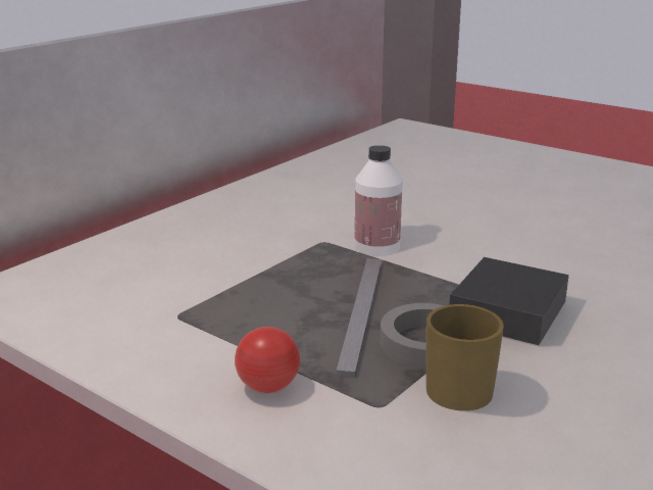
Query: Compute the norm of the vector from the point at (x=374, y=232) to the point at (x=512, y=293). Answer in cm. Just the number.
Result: 24.2
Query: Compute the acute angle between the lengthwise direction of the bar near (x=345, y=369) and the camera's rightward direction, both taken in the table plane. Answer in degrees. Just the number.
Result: 81
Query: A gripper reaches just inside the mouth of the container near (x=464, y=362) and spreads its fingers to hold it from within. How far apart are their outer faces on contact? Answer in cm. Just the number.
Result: 6.7
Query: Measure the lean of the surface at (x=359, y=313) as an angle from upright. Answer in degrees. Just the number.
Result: 90
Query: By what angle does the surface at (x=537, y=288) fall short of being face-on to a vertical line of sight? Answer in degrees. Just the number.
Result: 0
